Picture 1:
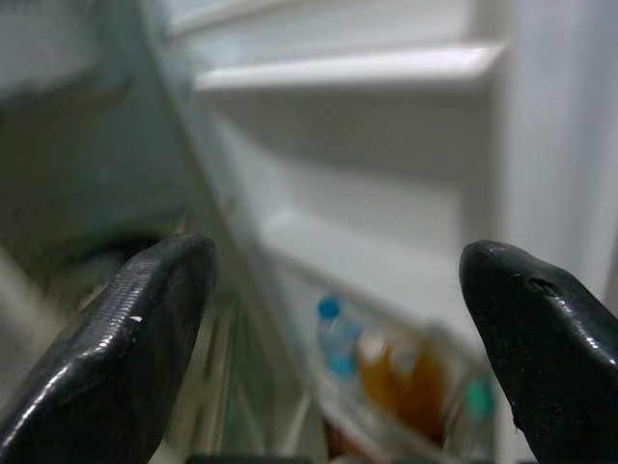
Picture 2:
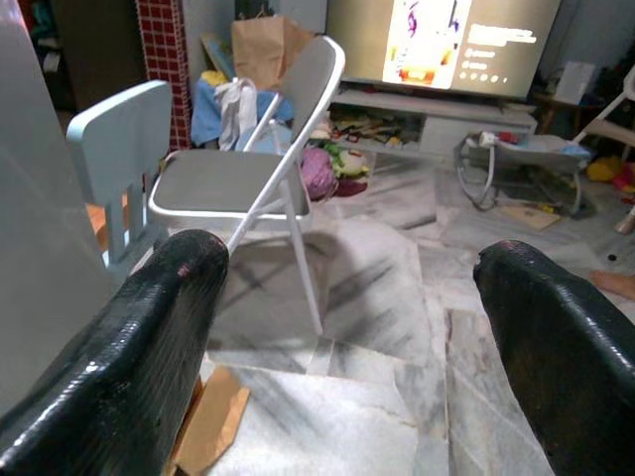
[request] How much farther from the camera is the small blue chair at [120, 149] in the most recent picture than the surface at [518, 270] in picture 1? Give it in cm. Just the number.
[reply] 70.5
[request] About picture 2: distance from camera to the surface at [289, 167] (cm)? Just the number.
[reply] 80.6
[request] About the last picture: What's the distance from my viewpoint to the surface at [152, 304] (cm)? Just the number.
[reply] 6.7
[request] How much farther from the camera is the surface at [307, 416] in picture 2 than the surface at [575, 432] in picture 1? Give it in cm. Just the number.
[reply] 83.3
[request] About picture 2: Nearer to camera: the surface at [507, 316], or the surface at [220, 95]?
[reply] surface at [507, 316]
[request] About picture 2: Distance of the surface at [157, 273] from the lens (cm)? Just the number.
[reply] 7.5
